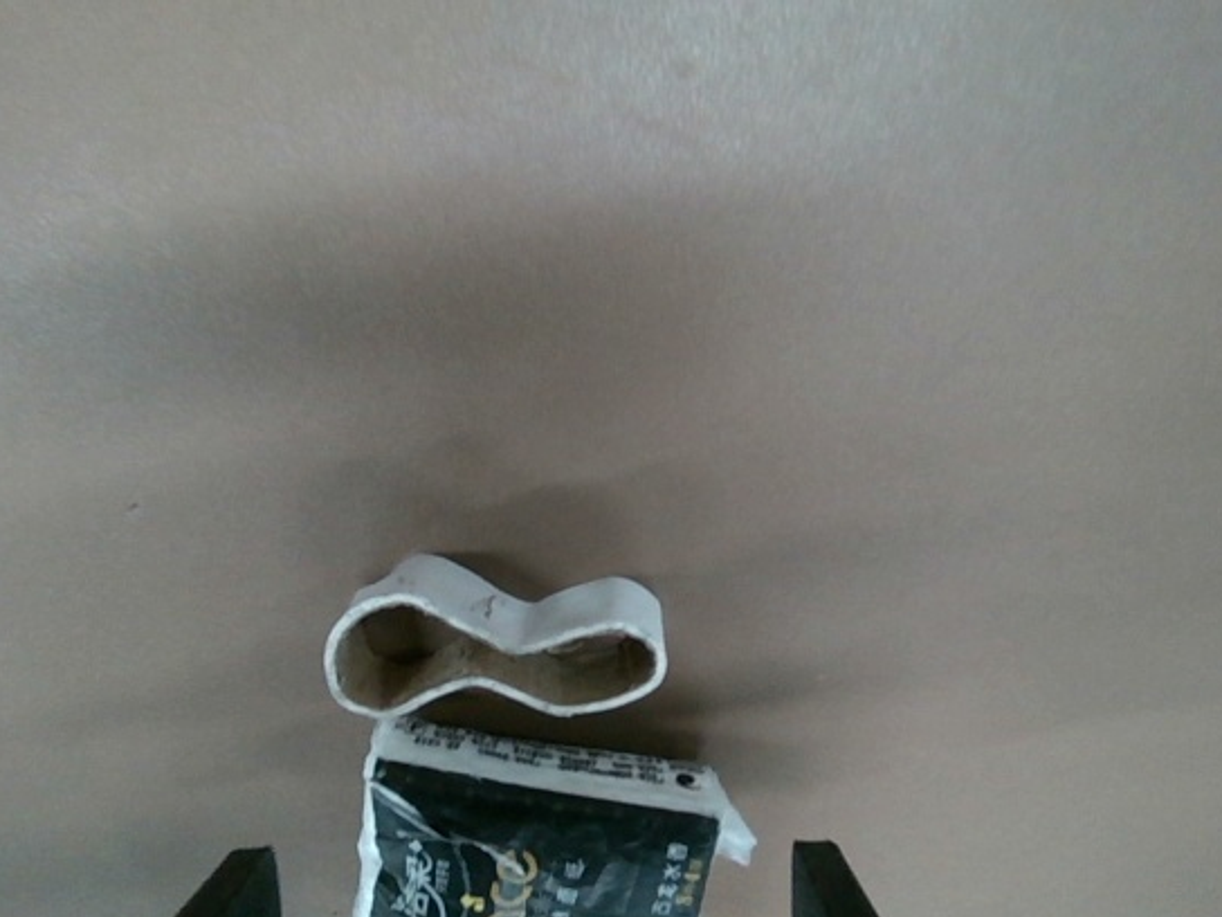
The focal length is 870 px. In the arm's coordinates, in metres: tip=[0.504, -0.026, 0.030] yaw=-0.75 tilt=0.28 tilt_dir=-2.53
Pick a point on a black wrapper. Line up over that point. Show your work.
Black wrapper: at (537, 873)
Spot straight below the gripper: (544, 804)
Error right in the picture ~ -0.001 m
Error up in the picture ~ -0.013 m
Picture right, in the arm's axes = (cos(yaw), sin(yaw)) = (cos(-0.75), sin(-0.75)) = (0.732, -0.682)
Picture up, in the arm's axes = (-sin(yaw), cos(yaw)) = (0.682, 0.732)
Move = error right * picture right + error up * picture up = -0.001 * (0.732, -0.682) + (-0.013) * (0.682, 0.732) = (-0.010, -0.009) m
Target = tip + move = (0.504, -0.026) + (-0.010, -0.009) = (0.494, -0.035) m
Length of the move = sqrt((-0.010)**2 + (-0.009)**2) = 0.013 m
Already lined up (within 0.02 m)? 0.013 < 0.02, so yes
